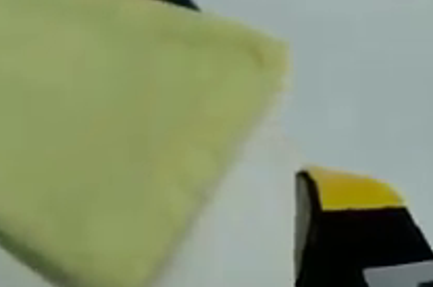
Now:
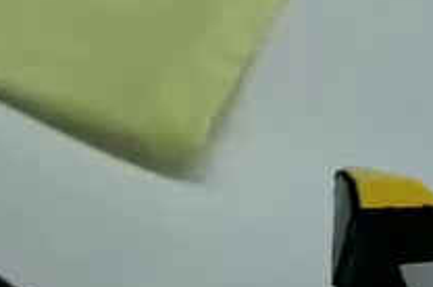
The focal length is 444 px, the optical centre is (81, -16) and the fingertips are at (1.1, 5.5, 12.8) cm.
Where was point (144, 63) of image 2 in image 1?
[90, 174]
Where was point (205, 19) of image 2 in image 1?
[166, 126]
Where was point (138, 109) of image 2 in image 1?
[78, 231]
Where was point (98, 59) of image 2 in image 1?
[39, 161]
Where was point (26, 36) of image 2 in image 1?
out of view
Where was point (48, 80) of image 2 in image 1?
out of view
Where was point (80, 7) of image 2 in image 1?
[28, 90]
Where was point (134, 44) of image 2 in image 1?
[81, 149]
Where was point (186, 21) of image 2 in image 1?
[144, 127]
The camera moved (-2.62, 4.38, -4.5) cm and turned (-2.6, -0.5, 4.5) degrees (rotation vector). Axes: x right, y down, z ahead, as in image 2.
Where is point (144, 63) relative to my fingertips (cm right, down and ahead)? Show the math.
Match in image 1: (90, 174)
Lens distortion: too large to triangulate
Estimated depth ≈ 28.2 cm
Right of the camera = (x − centre x) × depth / focal length = (144 − 81) × 28.2 / 444 = 4.0 cm
Down from the camera = (y − centre y) × depth / focal length = (63 − (-16)) × 28.2 / 444 = 5.0 cm
From the fingertips = (right, down, depth) − fingertips = (4.0, 5.0, 28.2) − (1.1, 5.5, 12.8) = (2.9, -0.5, 15.4) cm
Between the fingers? no
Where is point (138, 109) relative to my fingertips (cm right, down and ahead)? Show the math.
Match in image 1: (78, 231)
Lens distortion: too large to triangulate
Estimated depth ≈ 25.6 cm
Right of the camera ≈ 3.4 cm
Down from the camera ≈ 7.5 cm
From the fingertips = (right, down, depth) − fingertips = (3.4, 7.5, 25.6) − (1.1, 5.5, 12.8) = (2.3, 2.0, 12.8) cm
Between the fingers? no
